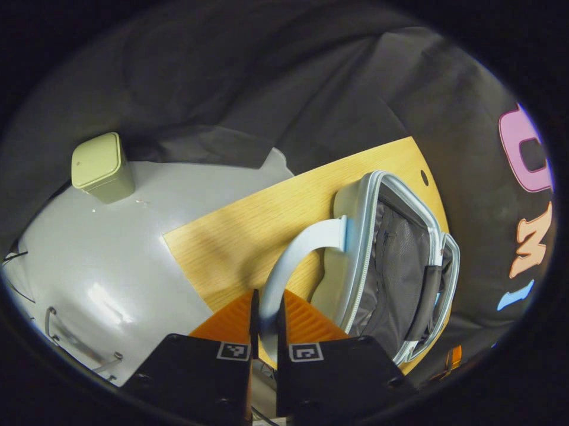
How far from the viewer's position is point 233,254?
15.0 centimetres

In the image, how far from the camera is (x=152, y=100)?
0.354m

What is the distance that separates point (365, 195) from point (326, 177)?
0.257ft

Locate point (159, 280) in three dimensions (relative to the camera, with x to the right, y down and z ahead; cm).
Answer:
(-55.9, 34.4, 66.8)

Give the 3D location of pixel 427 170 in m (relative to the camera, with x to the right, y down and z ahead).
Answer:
(0.523, -0.176, 0.530)

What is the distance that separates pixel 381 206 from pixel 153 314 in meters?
0.989

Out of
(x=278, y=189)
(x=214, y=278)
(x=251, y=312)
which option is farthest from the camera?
(x=278, y=189)

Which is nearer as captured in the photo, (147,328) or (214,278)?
(214,278)

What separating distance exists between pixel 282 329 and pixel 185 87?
0.624 metres

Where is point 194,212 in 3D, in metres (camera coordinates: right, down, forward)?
(-0.421, -0.006, 0.815)

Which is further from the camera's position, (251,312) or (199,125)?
(199,125)

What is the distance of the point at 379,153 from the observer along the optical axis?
342mm

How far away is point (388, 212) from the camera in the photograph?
217 millimetres

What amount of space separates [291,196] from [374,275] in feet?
0.449

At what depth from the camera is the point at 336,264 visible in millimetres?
158

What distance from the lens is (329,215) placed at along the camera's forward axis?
0.701ft

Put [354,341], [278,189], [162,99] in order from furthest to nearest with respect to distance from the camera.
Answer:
1. [162,99]
2. [278,189]
3. [354,341]

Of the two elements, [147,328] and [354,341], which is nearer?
[354,341]

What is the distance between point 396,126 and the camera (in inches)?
22.14

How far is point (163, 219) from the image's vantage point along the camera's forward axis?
737mm

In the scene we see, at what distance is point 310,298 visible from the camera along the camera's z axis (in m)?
0.173

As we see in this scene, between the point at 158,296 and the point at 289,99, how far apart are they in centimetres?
109.8

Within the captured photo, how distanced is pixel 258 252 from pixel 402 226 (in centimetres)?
20.0
